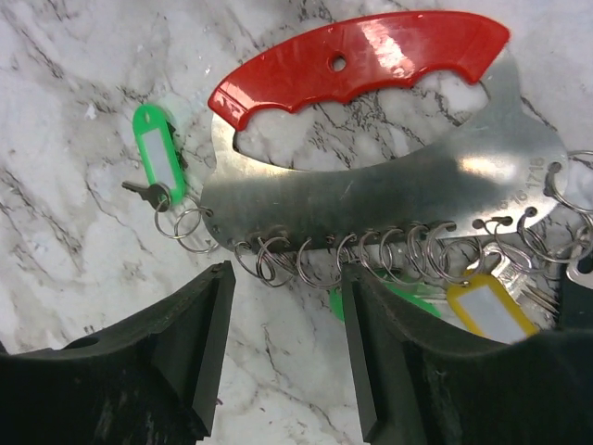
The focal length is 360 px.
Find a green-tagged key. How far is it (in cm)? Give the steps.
Position in the image: (149, 122)
Opposite edges: (145, 104), (172, 204)
Apparent size = sqrt((172 - 145)**2 + (204 - 104)**2) = 104 px
Real size ~ 4.9 cm
Depth = focal length * real size / apparent size = 360 * 4.9 / 104 = 17.0 cm
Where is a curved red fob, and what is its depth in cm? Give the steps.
Position in the image: (387, 50)
Opposite edges: (214, 91), (508, 31)
Apparent size = sqrt((508 - 214)**2 + (91 - 31)**2) = 300 px
Real size ~ 11.4 cm
Depth = focal length * real size / apparent size = 360 * 11.4 / 300 = 13.7 cm
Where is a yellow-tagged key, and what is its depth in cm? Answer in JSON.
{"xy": [483, 303], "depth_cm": 14.8}
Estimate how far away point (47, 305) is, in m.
0.232
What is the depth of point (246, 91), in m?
0.154
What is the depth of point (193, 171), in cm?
17.7
